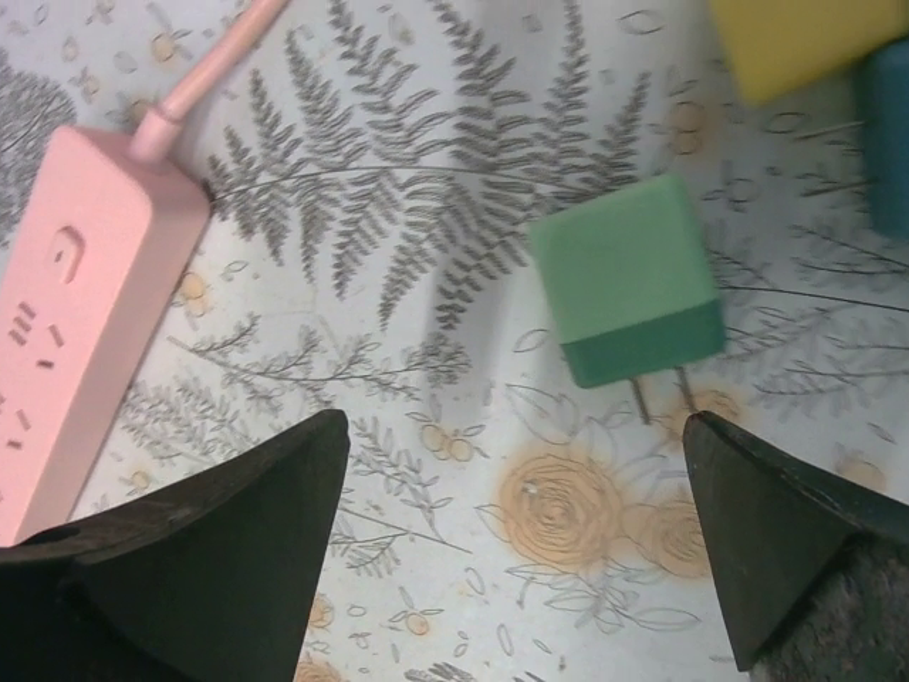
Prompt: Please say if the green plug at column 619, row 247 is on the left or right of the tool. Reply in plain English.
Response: Horizontally, the green plug is offset from the gripper to the right.

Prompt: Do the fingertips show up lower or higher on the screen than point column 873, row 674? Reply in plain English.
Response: The fingertips are higher in the camera image.

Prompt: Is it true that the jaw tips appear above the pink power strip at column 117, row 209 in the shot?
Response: No.

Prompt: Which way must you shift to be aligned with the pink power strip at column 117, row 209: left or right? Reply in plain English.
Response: Measured against the claw, the pink power strip at column 117, row 209 lies left.

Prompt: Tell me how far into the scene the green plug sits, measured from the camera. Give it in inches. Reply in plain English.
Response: The camera sees the green plug at a depth of 5.9 in.

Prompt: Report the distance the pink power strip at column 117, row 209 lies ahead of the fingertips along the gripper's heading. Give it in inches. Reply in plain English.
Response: In the gripper's forward direction, the gap from the tips to the pink power strip at column 117, row 209 measures 2.8 in.

